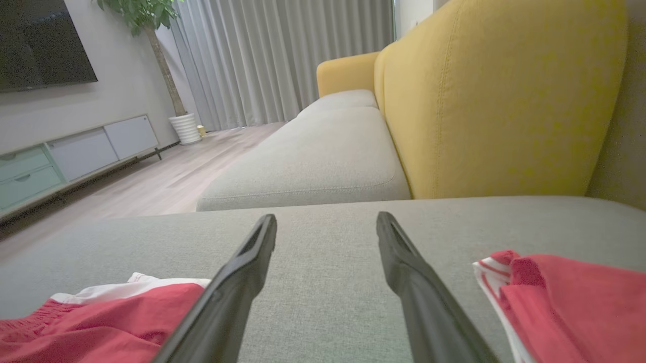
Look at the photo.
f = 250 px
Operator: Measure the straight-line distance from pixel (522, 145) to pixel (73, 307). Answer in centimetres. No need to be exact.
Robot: 62 cm
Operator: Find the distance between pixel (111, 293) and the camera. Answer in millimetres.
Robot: 232 mm
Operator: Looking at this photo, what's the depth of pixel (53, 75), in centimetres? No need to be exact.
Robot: 194 cm
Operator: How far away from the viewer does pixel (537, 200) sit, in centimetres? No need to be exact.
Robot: 36 cm
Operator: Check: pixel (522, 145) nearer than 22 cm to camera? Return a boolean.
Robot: false
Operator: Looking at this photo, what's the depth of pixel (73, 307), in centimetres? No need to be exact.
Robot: 21 cm
